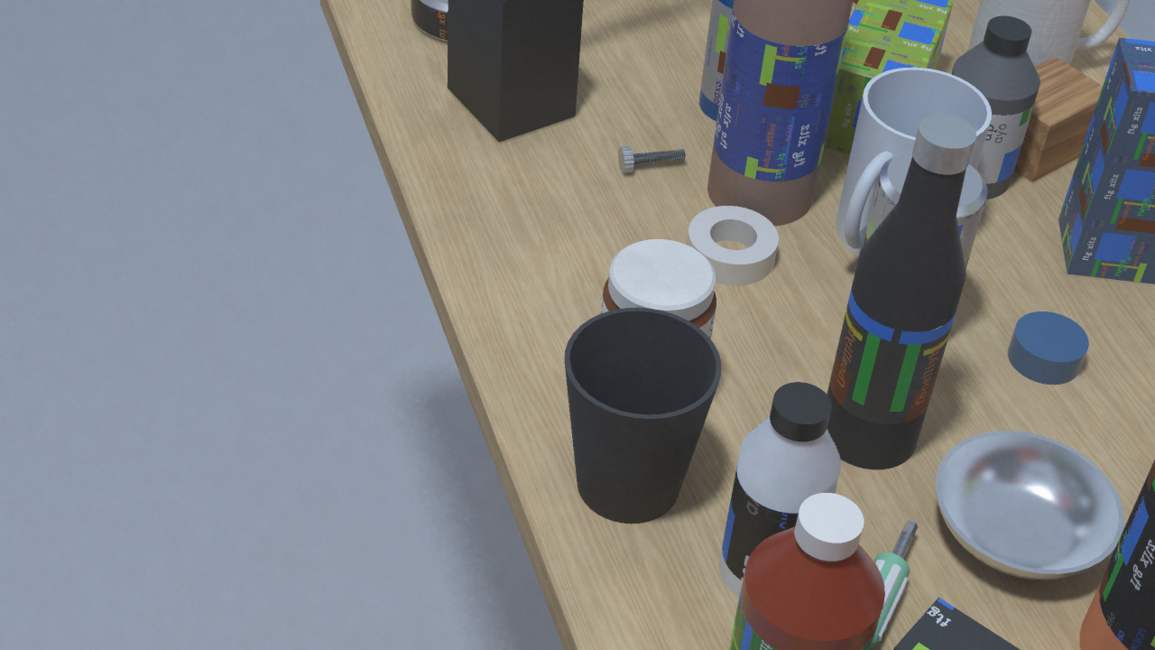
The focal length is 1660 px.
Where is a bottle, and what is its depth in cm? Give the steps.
Location: (811, 584)
Opposite edges: (745, 571), (879, 571)
Span in pixels = 879 − 745 = 134 px
Real span ≈ 6.3 cm
Distance = focal length × real span / span in pixels = 1660 × 6.3 / 134 = 78.0 cm
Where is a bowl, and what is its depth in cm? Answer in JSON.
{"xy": [1029, 505], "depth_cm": 98.3}
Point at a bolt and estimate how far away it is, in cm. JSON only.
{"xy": [632, 159], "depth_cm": 118.4}
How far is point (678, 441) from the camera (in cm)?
90.6
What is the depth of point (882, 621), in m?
0.899
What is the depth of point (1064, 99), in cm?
120.4
